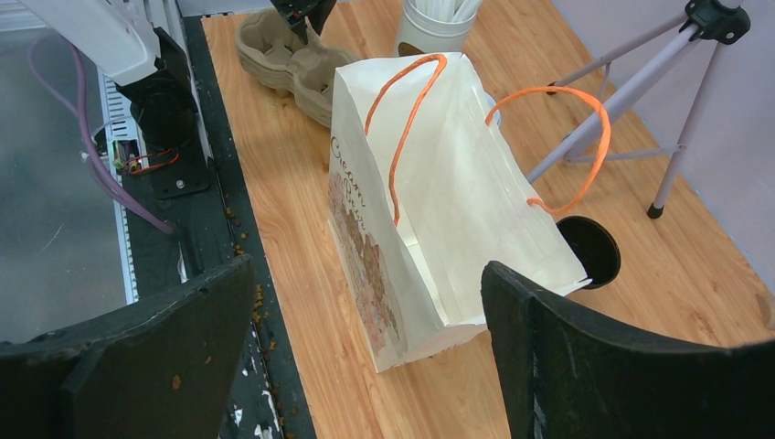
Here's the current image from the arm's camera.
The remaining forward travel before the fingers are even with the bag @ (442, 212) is 209 millimeters.
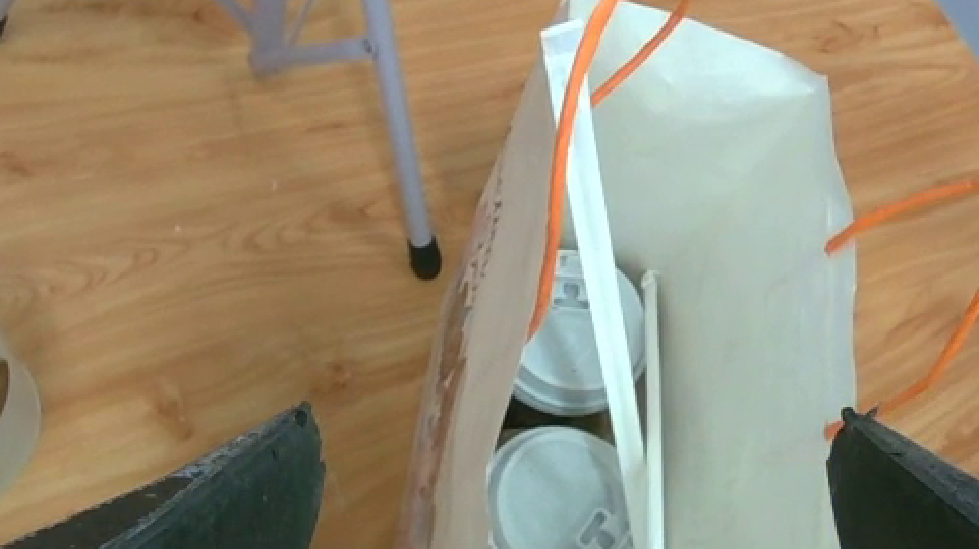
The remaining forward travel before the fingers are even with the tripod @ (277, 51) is 368 millimeters.
